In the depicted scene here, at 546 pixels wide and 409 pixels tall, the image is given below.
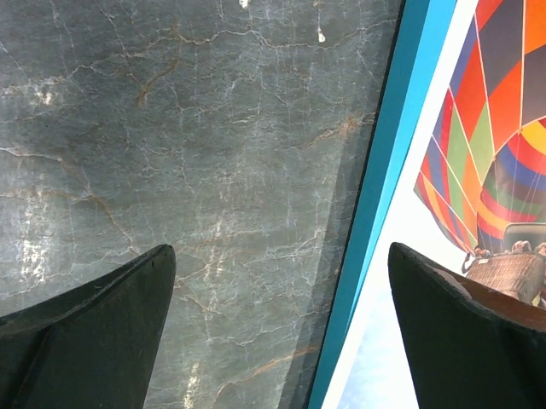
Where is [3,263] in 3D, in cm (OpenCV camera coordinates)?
(-12.7, 2.8, 17.6)

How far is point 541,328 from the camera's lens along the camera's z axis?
64mm

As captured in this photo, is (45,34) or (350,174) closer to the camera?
(45,34)

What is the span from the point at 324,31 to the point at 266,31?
0.036m

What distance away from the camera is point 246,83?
19.9cm

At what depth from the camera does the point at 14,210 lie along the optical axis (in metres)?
0.171

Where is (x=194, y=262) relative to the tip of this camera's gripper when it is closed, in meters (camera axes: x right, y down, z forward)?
(-0.049, 0.015, 0.069)

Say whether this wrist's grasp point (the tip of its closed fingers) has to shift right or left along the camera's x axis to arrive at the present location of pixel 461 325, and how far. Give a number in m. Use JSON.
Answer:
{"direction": "right", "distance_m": 0.042}

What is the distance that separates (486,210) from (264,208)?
17.7 centimetres

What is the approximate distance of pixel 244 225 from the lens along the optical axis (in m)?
0.225

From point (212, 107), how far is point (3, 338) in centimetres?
15.3

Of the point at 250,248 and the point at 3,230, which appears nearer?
the point at 3,230

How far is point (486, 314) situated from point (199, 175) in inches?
6.23

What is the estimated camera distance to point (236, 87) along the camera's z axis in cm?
19.7

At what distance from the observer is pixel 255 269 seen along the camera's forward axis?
0.779ft

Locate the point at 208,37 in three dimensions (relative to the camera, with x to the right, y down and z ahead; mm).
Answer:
(-32, -83, 184)

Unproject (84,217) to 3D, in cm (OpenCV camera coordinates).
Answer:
(-9.3, 0.7, 18.5)

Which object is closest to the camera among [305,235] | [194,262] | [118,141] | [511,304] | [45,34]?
[511,304]

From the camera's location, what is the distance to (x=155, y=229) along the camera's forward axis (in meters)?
0.202

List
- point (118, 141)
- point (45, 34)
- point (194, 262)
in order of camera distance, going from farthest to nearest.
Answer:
point (194, 262), point (118, 141), point (45, 34)

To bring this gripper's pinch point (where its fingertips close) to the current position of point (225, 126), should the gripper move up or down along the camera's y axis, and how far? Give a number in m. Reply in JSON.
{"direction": "up", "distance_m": 0.061}

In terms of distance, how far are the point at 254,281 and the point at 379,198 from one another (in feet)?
0.318

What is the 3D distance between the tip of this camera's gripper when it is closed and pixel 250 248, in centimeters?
8.4

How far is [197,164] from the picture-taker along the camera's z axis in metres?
0.201

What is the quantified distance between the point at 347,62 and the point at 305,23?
0.036 m

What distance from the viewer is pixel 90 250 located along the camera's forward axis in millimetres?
191

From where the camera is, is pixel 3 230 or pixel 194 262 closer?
pixel 3 230
